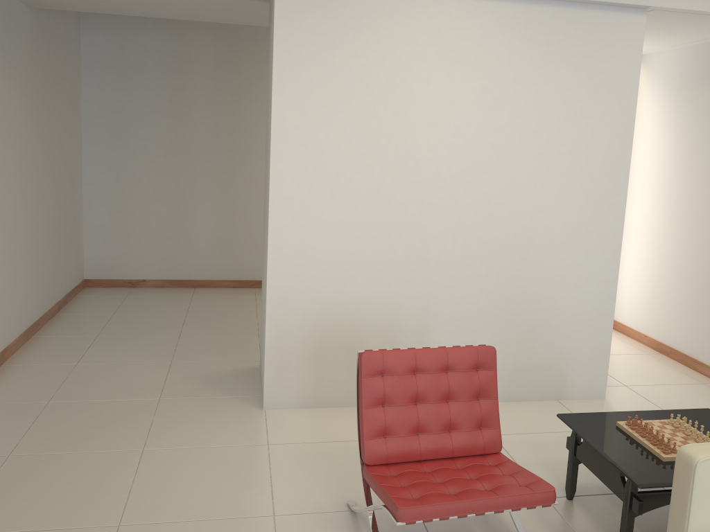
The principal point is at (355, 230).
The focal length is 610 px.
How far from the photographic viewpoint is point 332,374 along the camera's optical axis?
162 inches

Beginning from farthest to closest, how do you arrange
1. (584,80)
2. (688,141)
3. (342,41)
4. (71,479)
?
(688,141), (584,80), (342,41), (71,479)

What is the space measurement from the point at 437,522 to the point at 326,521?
53cm

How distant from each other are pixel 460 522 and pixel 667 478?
3.11ft

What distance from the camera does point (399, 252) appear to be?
407 centimetres

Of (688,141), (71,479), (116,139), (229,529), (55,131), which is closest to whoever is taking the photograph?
(229,529)

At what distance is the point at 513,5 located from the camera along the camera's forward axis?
397 centimetres

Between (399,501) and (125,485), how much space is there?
1536mm

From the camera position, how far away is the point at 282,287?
3.96 metres

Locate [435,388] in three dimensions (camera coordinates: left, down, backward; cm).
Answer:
(-38, 75, -290)

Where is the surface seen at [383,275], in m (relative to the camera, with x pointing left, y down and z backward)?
(-0.19, 0.30, -4.07)

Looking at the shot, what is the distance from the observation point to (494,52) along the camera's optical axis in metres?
3.99

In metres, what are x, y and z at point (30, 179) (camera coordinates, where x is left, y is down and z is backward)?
(2.74, -0.42, -5.18)

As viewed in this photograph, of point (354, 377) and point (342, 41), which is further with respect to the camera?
point (354, 377)

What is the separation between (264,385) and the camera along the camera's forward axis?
404cm

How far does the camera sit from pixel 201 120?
7.03 metres

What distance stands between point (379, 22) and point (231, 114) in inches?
142

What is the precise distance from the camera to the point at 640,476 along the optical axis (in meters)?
2.61

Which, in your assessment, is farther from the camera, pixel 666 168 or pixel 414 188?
pixel 666 168

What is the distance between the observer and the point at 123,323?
5.76 m

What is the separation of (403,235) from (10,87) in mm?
3236

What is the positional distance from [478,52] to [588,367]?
7.79 feet

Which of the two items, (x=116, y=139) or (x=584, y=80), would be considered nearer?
(x=584, y=80)
